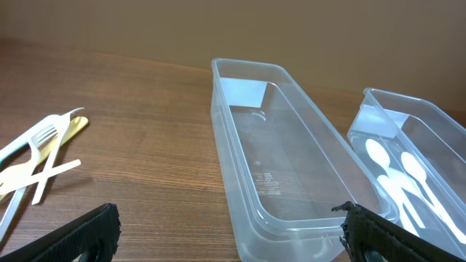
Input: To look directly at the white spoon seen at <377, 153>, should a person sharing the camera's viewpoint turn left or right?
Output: right
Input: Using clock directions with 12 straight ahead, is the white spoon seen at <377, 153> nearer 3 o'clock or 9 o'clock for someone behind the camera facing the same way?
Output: 3 o'clock
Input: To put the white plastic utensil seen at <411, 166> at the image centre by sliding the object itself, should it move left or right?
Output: left
